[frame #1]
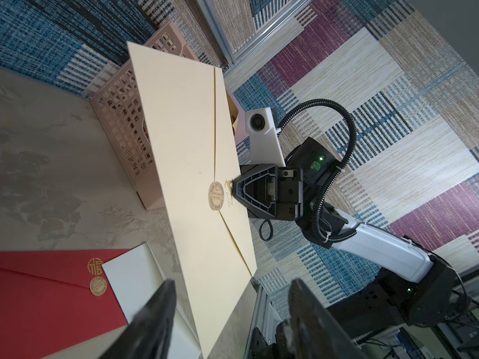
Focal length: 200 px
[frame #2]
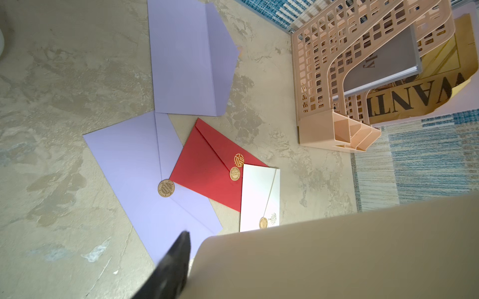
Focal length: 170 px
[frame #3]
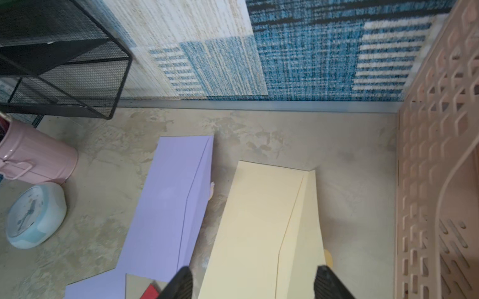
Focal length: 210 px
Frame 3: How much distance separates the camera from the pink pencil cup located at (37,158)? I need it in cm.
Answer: 41.0 centimeters
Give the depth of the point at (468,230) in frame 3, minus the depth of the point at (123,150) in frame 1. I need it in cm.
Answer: -27.2 centimeters
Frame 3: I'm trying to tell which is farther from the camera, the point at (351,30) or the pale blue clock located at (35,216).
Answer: the pale blue clock located at (35,216)
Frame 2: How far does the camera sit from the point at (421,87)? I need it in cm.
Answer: 44.0 centimeters
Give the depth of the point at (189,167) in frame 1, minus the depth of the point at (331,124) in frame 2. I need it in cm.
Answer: -23.1 centimeters
